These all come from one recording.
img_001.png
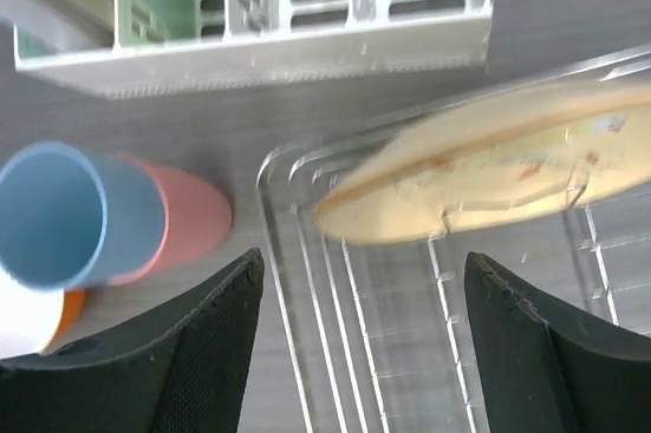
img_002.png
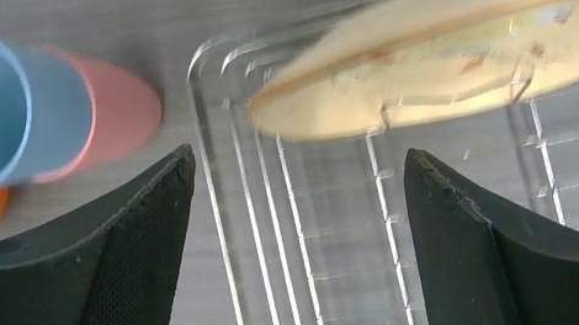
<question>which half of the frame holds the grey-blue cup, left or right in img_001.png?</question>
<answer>left</answer>
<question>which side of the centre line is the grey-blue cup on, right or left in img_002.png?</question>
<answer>left</answer>
